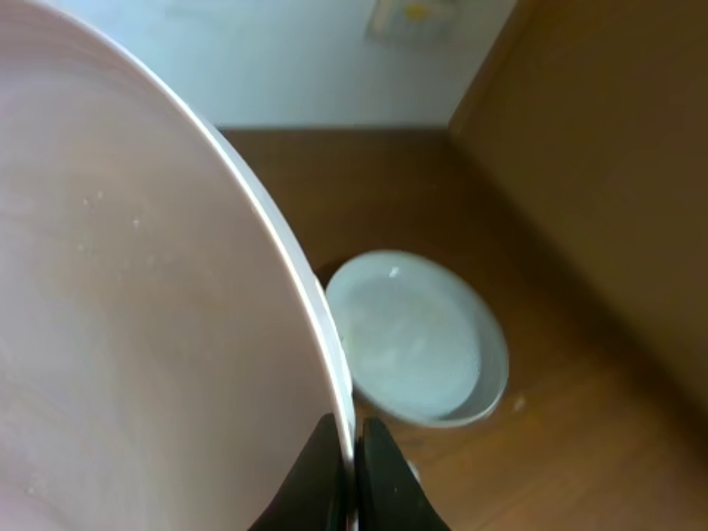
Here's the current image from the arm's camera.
Give an estimate of the distance between pixel <365, 81> and pixel <447, 182>. Use mm. Number only. 178
Depth reading at the plate at <58, 295>, in mm? Number only. 124
quick check: pixel <365, 81> or pixel <133, 320> closer to cam? pixel <133, 320>
What's the depth of pixel <43, 460> in this frame, in mm? Number only. 130
Is it pixel <52, 134> or pixel <447, 182> that's farther from the camera? pixel <447, 182>
Determine whether pixel <103, 171> is positioned at a distance of less than 200 mm from the camera. Answer yes or no. yes
